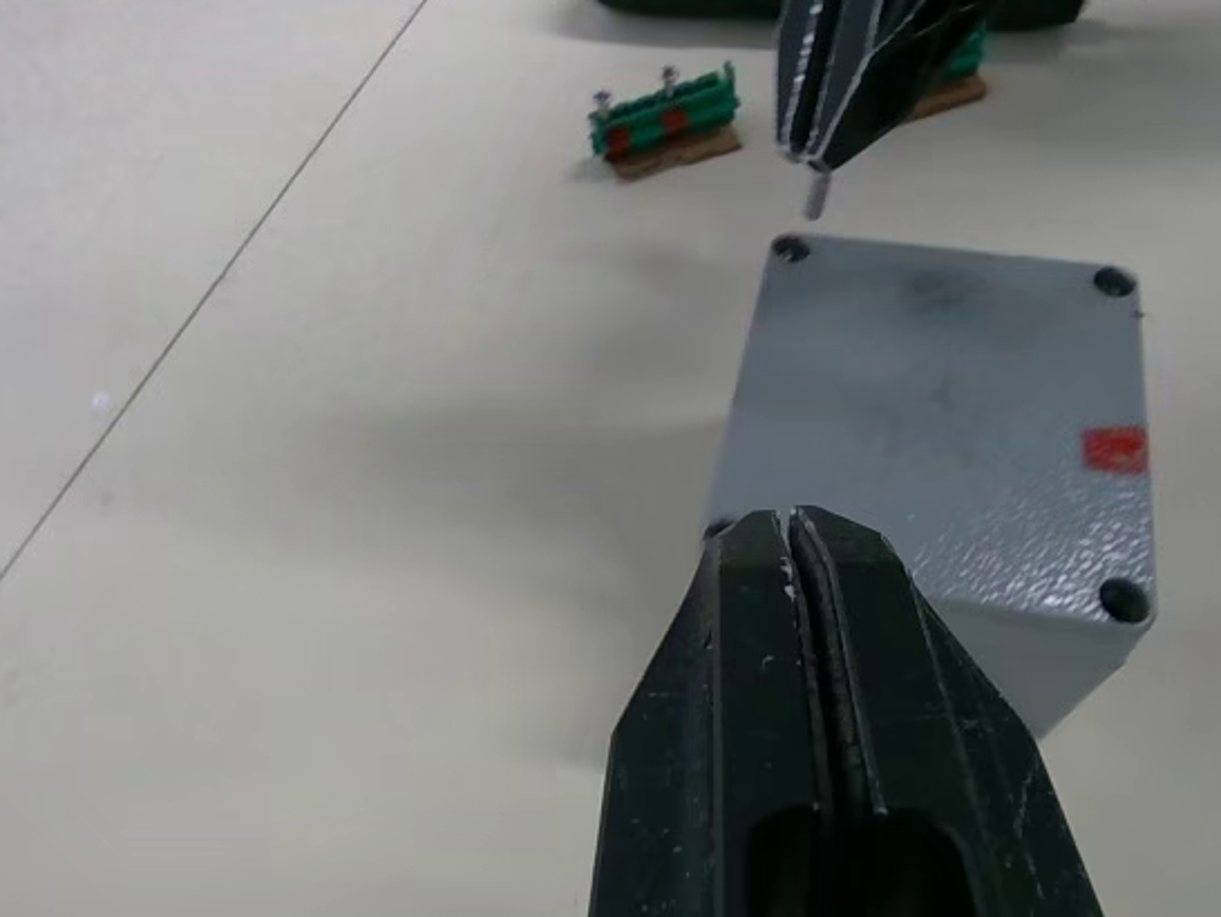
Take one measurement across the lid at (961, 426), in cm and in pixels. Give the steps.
Real span ≈ 6.4 cm
Edges: (737, 395), (1146, 452)
Span in the image = √((1146 − 737)² + (452 − 395)²) = 413 px
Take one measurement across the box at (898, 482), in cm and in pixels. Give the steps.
Real span ≈ 6.5 cm
Edges: (717, 464), (1153, 509)
Span in the image = √((1153 − 717)² + (509 − 464)²) = 438 px
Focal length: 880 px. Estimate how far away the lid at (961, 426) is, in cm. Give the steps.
Depth = focal length × real span ÷ span in the image = 880 × 6.4 ÷ 413 = 13.6 cm
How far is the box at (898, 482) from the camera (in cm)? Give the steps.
Depth = focal length × real span ÷ span in the image = 880 × 6.5 ÷ 438 = 13.1 cm
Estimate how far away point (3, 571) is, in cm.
21.8
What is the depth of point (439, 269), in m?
0.253
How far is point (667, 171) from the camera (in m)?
0.267
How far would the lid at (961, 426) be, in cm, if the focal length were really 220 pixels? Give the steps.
Depth = focal length × real span ÷ span in the image = 220 × 6.4 ÷ 413 = 3.4 cm
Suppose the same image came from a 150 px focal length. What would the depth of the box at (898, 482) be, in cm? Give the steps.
Depth = focal length × real span ÷ span in the image = 150 × 6.5 ÷ 438 = 2.2 cm
